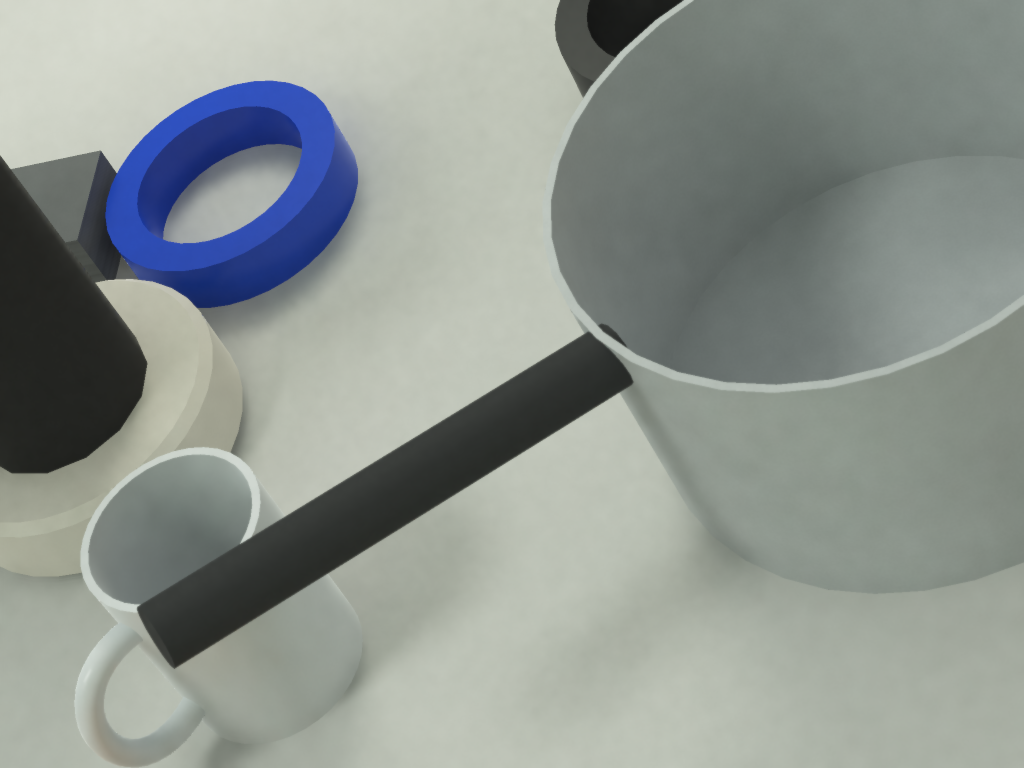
<question>Calculate the distance from the surface at (x=967, y=268) to the mug at (x=241, y=670). Give it in cm. Number only.</question>
<answer>29.4</answer>
<question>How far does the mug at (x=241, y=670) lie from the point of view of this shot? Give it in cm. Number only.</question>
<answer>88.6</answer>
<question>What depth does the camera see the surface at (x=829, y=427) at? Give it in cm. Number only.</question>
<answer>79.0</answer>
<question>So how far away from us is the surface at (x=887, y=465) in this picture? Give it in cm. Number only.</question>
<answer>80.3</answer>
<question>Quick check: how far is the surface at (x=705, y=624) from the surface at (x=660, y=543)? Give it in cm. Number only.</question>
<answer>4.1</answer>
<question>How much distance separates the camera from the surface at (x=967, y=268)? Give it in cm. Number only.</question>
<answer>93.0</answer>
<question>depth from camera for the surface at (x=119, y=753)
Give it in cm. Number only.</question>
<answer>88.4</answer>
<question>How much distance lies between the surface at (x=829, y=427) and the surface at (x=119, y=753), point to point? Give it in cm. Number only.</question>
<answer>27.3</answer>
